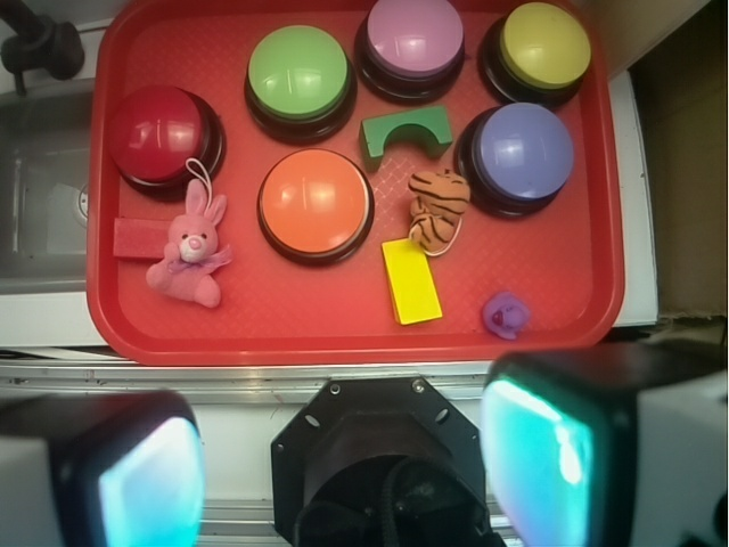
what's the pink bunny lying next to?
the pink bunny is lying next to a red block, on the left side of the tray.

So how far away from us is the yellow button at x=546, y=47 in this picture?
roughly 10.3 inches

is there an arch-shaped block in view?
yes, there's a green arch-shaped block.

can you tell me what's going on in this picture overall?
a red tray holds six domed buttons in different colours, along with a few blocks and small toys like a bunny and a striped tiger. there's a grey sink off to the left, and the dark parts of a gripper with glowing teal pads stick in from the bottom.

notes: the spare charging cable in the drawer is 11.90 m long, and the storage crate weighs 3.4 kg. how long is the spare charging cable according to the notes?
11.90 m

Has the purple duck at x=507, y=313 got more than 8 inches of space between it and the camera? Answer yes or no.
yes

